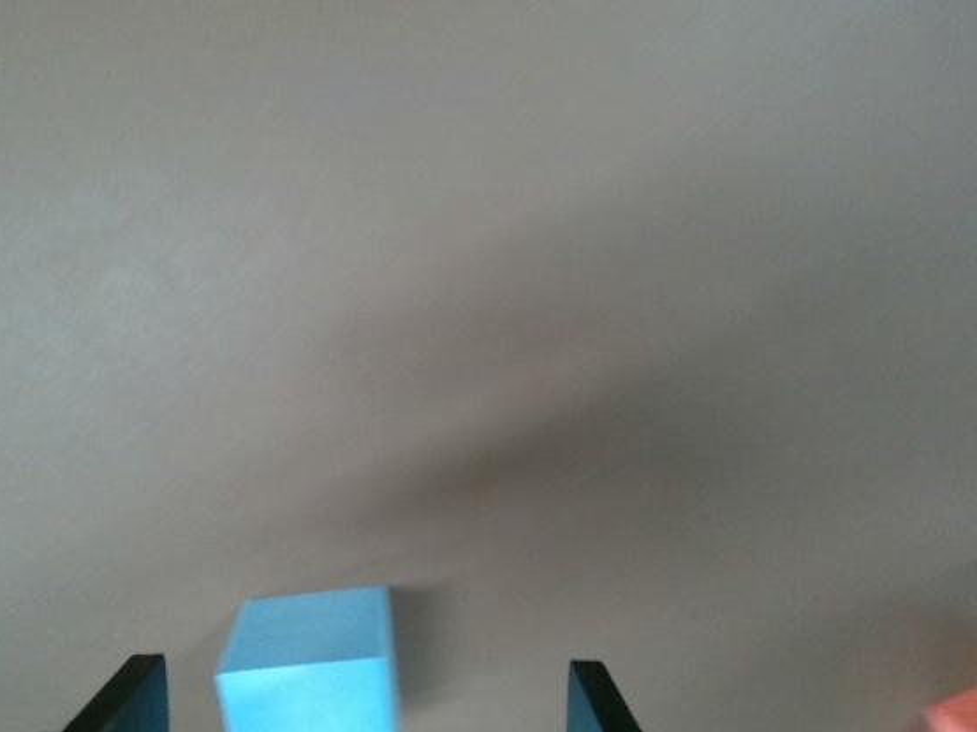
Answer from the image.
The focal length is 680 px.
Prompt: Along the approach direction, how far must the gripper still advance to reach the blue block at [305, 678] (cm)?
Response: Roughly 7.2 cm ahead of the tips.

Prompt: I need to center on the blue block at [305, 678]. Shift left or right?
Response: I'd say left.

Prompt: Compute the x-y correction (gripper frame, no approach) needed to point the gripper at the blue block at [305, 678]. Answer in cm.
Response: Move 2.8 cm left and 3.8 cm down.

